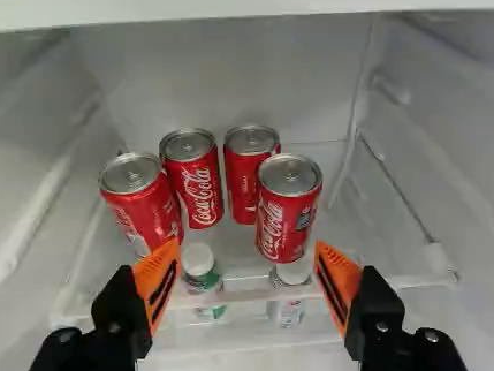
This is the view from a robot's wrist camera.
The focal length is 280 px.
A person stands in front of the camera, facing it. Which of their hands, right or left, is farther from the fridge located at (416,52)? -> right
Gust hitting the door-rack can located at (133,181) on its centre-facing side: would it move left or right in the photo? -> left
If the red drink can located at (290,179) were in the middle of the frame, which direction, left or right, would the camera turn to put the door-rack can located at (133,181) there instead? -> left
